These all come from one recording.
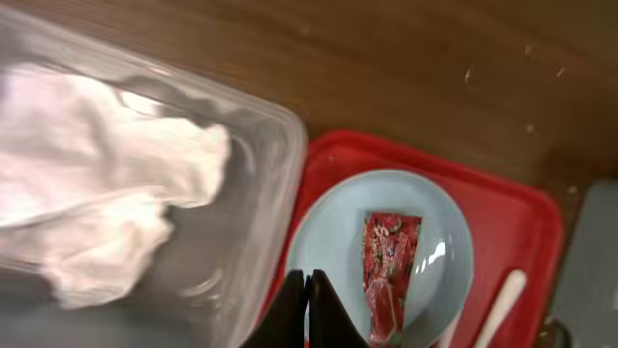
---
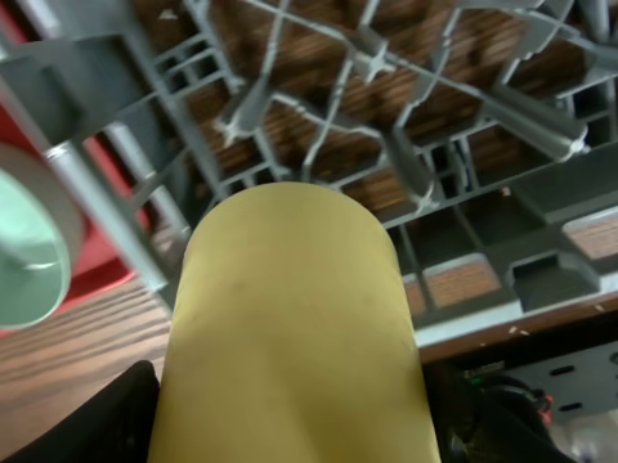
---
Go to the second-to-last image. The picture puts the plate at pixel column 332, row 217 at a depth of 29.0 cm.
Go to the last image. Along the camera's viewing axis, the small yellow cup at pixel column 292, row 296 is 8.5 cm out.
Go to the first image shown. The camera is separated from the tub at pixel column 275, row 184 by 27.6 cm.
